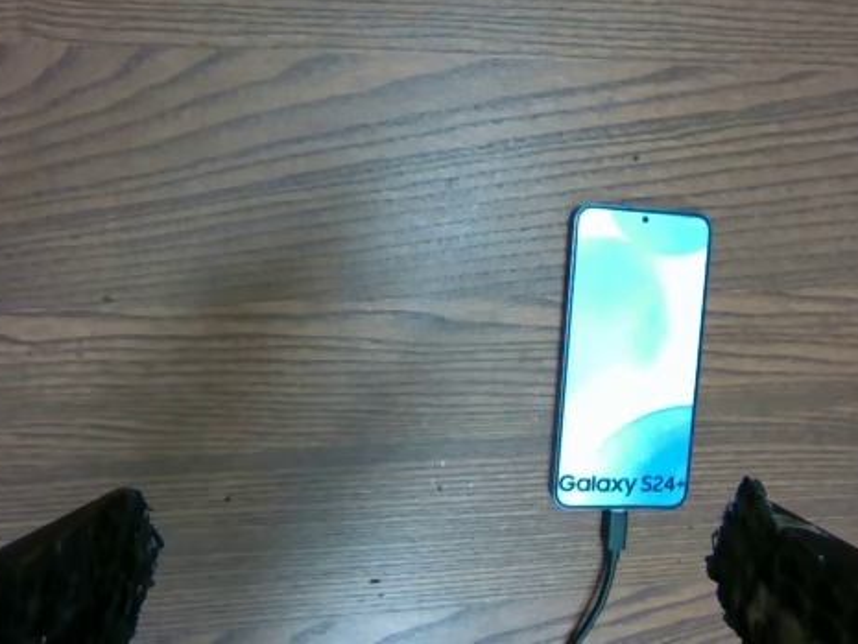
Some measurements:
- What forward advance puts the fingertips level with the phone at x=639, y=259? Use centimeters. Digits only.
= 22
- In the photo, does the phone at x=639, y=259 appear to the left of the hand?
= No
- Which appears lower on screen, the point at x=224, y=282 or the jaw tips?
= The jaw tips
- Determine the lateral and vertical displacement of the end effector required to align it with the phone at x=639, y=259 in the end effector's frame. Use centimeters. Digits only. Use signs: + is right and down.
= (10, 4)
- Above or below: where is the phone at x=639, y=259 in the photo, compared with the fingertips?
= Above
